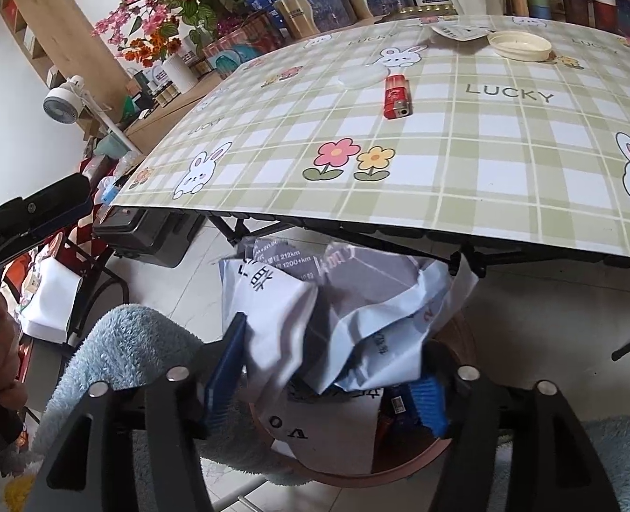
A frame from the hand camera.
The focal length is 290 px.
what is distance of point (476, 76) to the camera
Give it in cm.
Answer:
Approximately 22.6cm.
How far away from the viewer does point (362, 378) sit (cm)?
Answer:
Approximately 9.3cm.
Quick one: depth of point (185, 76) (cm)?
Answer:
Approximately 101.5cm.
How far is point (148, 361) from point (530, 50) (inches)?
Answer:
Approximately 22.2in.
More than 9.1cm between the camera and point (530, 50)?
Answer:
Yes.
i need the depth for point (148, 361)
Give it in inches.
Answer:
Approximately 10.5in.
